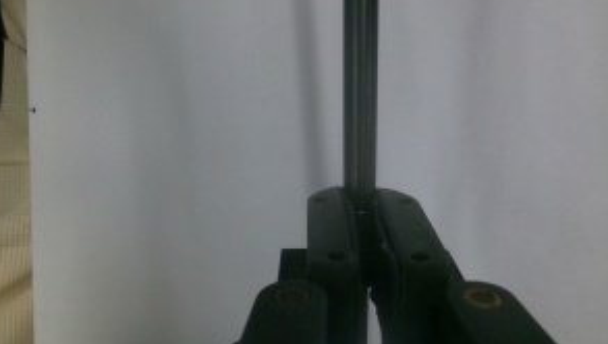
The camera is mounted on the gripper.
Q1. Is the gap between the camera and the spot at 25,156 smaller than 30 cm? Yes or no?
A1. Yes.

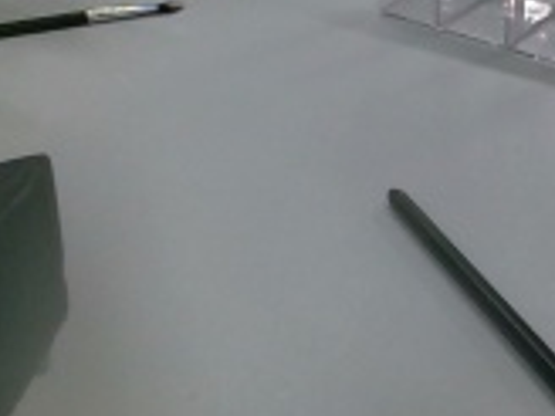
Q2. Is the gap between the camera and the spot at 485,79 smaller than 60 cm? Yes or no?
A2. Yes.

